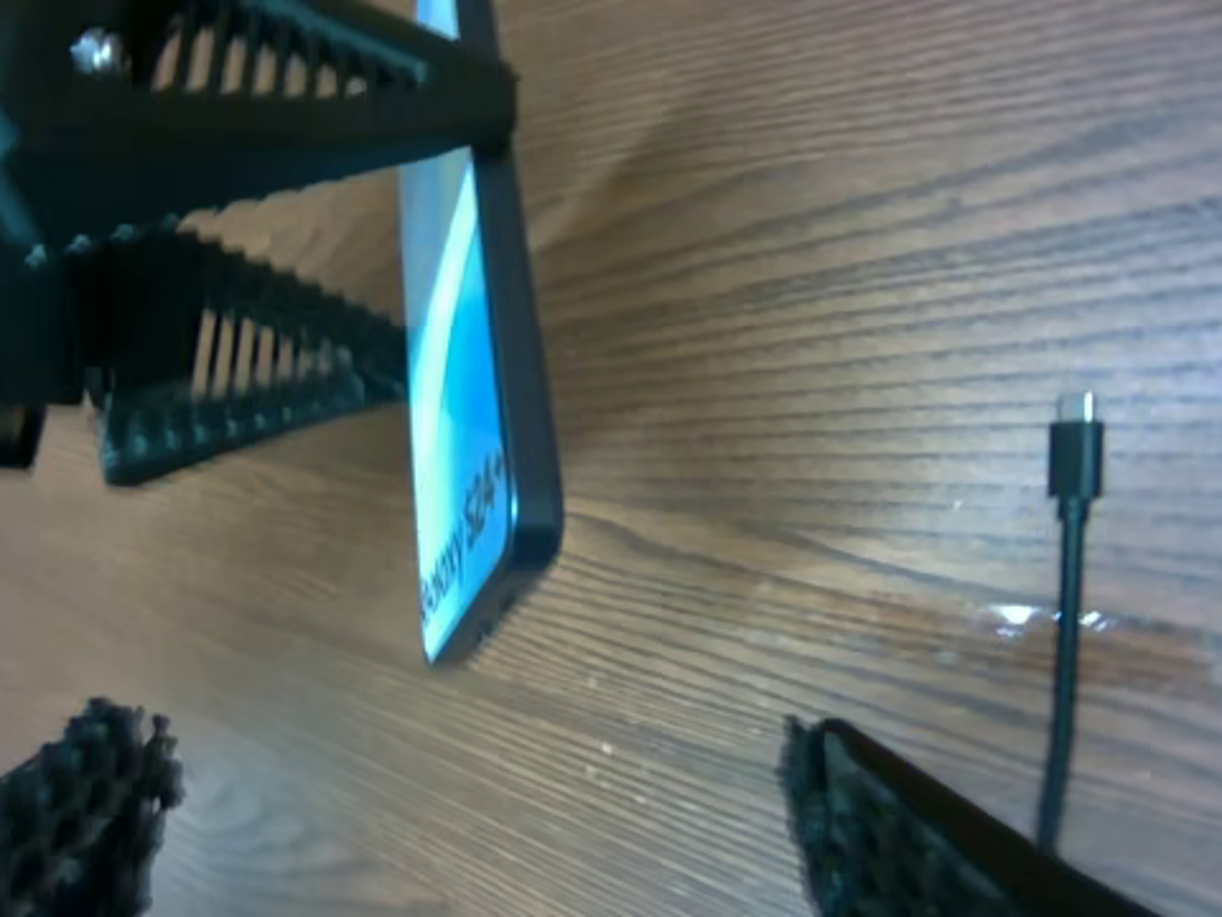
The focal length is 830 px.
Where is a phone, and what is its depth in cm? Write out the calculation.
Location: (479, 383)
Edge pixels: (468, 150), (495, 626)
Apparent size = √((495 - 468)² + (626 - 150)²) = 477 px
True size ≈ 8.2 cm
Distance = focal length · true size / apparent size = 830 · 8.2 / 477 = 14.3 cm
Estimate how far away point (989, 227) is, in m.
0.233
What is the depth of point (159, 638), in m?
0.462
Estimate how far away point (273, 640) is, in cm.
40.2
